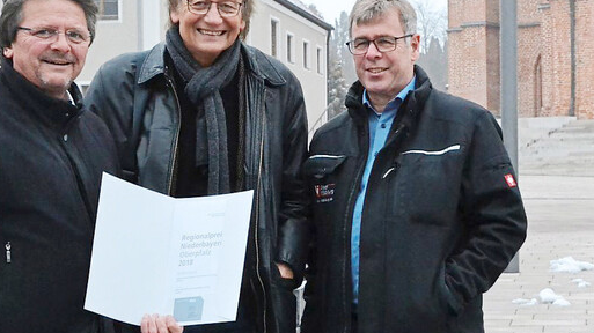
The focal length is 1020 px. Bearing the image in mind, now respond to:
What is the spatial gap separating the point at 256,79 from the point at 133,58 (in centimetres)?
39

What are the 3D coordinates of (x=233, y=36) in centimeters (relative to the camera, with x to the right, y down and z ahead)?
(-19, -40, 311)

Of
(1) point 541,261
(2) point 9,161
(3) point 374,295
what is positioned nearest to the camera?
(2) point 9,161

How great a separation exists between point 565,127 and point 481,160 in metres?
38.6

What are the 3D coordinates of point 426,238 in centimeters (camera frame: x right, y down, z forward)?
(38, 21, 300)

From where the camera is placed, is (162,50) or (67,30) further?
(162,50)

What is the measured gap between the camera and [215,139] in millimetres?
3002

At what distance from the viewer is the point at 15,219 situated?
2.55 m

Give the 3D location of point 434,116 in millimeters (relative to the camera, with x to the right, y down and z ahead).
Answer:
(422, -154, 3102)

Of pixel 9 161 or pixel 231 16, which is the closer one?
pixel 9 161

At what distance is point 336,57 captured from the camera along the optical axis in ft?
249

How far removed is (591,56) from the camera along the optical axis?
44705mm

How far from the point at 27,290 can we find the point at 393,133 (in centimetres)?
117

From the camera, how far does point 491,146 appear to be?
10.0 feet

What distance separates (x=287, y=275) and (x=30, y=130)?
0.93m

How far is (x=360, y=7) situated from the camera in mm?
3079

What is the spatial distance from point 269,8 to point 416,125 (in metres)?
35.1

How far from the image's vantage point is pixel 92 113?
2922 millimetres

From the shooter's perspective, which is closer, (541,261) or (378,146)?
(378,146)

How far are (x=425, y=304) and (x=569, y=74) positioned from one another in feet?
145

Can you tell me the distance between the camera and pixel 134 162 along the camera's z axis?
306 cm

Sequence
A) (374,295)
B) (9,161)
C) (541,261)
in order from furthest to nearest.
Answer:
(541,261), (374,295), (9,161)

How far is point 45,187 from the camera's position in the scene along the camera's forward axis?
8.48 ft
